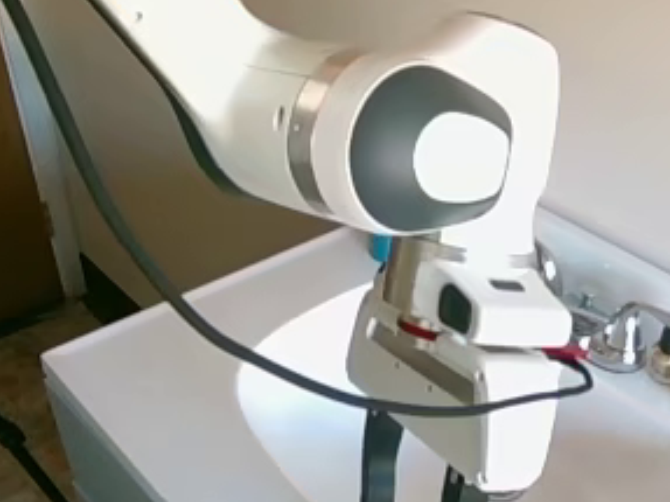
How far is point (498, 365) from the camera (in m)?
0.490
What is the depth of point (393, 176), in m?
0.436
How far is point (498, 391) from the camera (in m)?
0.485
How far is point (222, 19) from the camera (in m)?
0.480
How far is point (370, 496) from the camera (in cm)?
62.4
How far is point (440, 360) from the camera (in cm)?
54.7
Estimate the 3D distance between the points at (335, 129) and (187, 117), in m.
0.111
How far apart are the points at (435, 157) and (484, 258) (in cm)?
9.4
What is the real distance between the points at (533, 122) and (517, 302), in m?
0.103
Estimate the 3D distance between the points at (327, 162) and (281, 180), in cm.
4.4
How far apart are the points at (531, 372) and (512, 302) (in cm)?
4.0
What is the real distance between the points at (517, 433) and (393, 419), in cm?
14.6
